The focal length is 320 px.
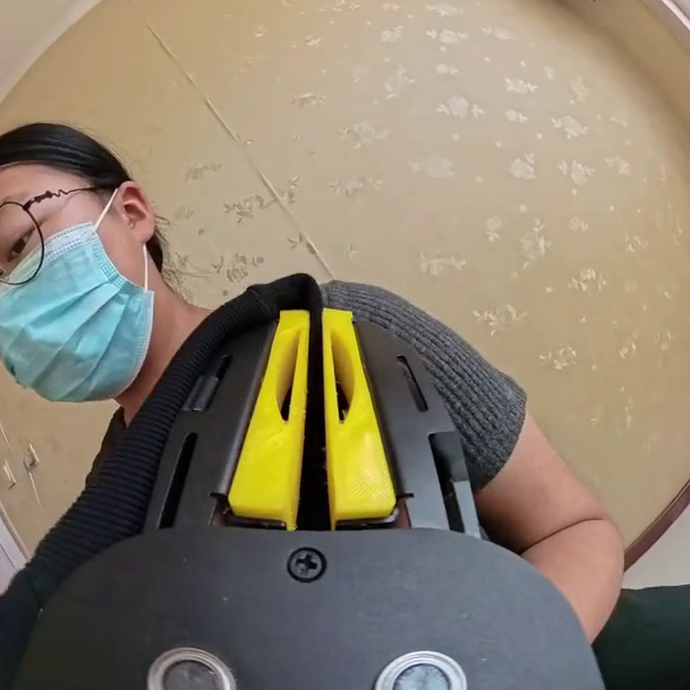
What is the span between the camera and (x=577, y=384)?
76.1cm

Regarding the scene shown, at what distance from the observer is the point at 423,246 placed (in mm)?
781

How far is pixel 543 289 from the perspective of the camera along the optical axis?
75.6 cm

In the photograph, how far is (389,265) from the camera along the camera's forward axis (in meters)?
0.791

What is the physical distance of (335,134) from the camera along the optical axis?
783 mm

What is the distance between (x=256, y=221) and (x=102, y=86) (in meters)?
1.103

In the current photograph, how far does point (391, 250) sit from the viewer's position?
78.9 cm

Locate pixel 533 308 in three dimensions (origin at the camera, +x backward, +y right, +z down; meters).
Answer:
(-0.762, 0.500, -0.087)

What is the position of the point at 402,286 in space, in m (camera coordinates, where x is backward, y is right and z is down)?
(-0.788, 0.147, -0.146)

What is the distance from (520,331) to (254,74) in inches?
45.11

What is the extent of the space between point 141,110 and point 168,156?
30.5 centimetres

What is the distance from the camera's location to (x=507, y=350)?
0.774 m

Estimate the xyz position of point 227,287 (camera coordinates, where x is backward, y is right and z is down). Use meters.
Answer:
(-0.828, -0.324, -0.156)

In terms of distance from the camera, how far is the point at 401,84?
2.474 feet

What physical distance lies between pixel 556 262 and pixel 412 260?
411 mm

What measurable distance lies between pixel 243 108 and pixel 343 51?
388 mm

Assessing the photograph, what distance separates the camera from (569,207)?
0.732 meters

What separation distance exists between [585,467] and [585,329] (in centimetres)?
41.1
